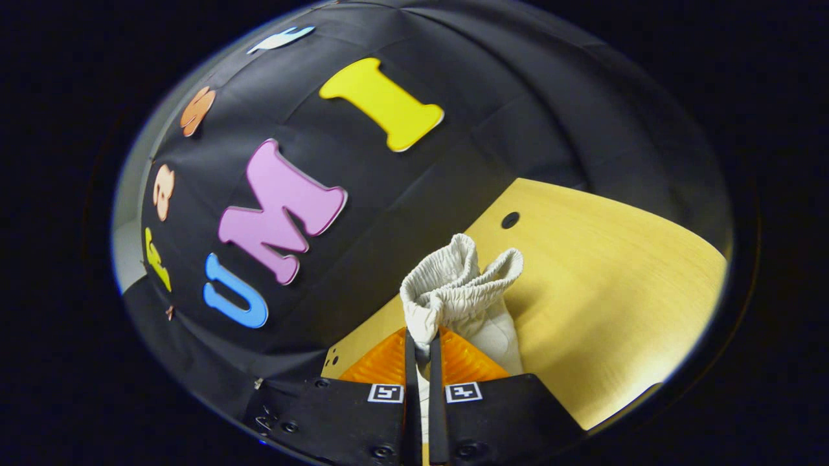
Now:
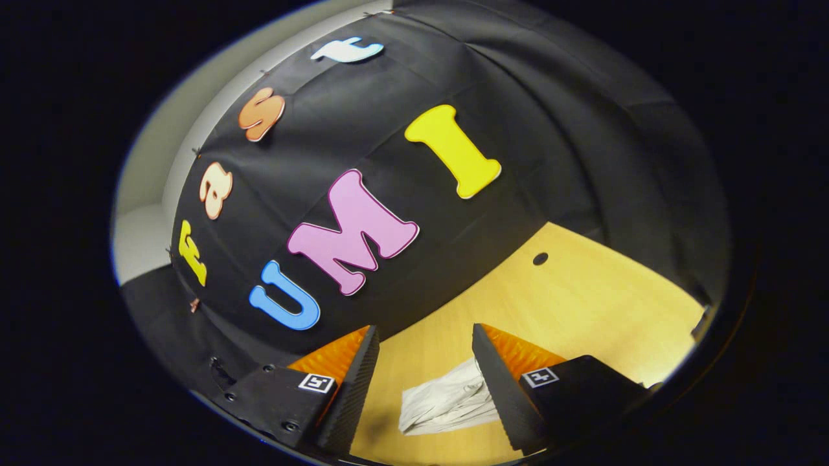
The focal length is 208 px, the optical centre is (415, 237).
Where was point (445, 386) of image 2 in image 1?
hidden
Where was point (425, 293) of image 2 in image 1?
[374, 275]
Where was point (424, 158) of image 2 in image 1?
[345, 114]
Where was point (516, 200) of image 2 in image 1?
[465, 149]
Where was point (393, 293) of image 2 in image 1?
[335, 279]
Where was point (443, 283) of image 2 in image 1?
[394, 260]
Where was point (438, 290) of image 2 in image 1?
[390, 270]
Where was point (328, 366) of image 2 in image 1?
on the gripper
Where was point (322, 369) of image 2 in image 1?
on the gripper
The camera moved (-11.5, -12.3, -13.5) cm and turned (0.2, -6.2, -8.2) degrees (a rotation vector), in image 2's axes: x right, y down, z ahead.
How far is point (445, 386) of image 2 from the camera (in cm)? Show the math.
Same point in image 1: hidden, so can't triangulate
Estimated depth ≈ 41.6 cm
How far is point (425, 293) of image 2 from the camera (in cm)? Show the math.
Same point in image 1: (374, 275)
Lens distortion: too large to triangulate
Estimated depth ≈ 76.8 cm
